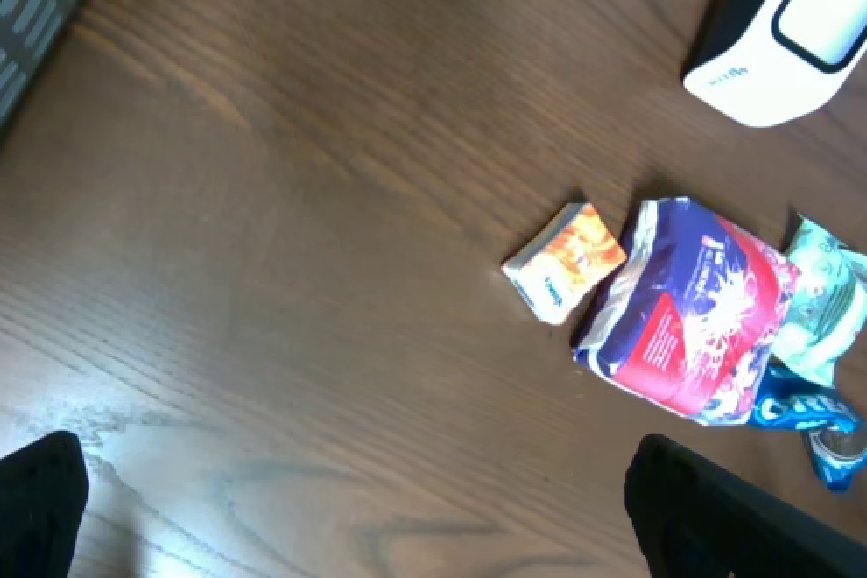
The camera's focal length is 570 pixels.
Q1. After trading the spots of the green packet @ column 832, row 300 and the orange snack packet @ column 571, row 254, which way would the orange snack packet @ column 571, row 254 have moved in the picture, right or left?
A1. right

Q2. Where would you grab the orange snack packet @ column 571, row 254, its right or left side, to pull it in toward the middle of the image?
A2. left

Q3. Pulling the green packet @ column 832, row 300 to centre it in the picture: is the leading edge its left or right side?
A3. left

